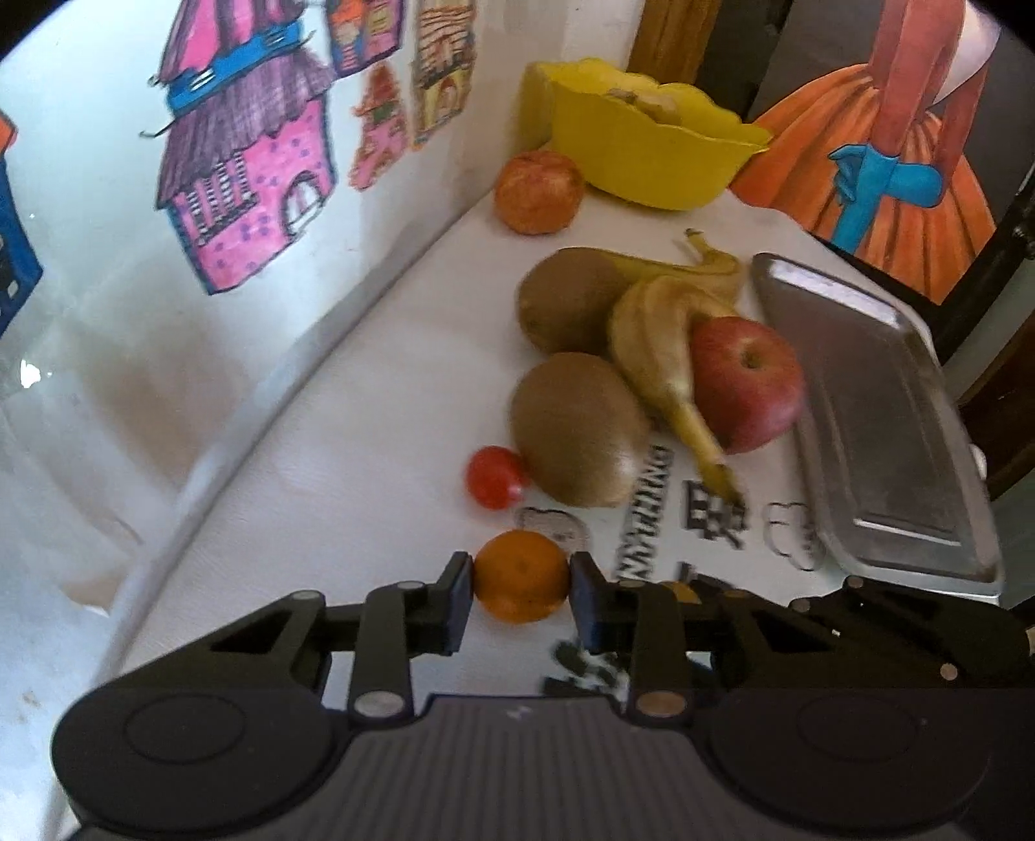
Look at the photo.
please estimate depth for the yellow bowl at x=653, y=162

30.9 cm.

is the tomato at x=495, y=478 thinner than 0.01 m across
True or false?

False.

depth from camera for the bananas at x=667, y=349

18.5 cm.

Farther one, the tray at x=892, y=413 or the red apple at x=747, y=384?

The tray.

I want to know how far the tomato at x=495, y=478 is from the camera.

18.1 cm.

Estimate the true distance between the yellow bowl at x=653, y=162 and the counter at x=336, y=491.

32.2 cm.

